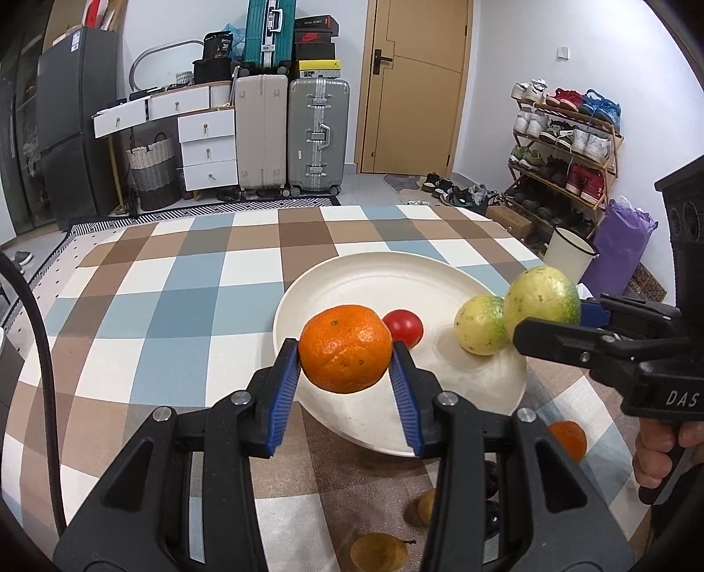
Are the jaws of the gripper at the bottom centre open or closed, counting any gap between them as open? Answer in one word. Open
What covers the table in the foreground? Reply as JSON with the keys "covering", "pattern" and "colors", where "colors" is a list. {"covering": "tablecloth", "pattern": "checked", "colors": ["brown", "blue", "white"]}
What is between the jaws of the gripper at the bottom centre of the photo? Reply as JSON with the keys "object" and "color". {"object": "round citrus fruit", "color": "orange"}
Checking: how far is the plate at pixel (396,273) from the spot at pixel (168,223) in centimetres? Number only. 41.1
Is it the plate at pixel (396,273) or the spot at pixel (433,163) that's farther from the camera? spot at pixel (433,163)
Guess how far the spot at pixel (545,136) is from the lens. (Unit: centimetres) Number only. 119.2
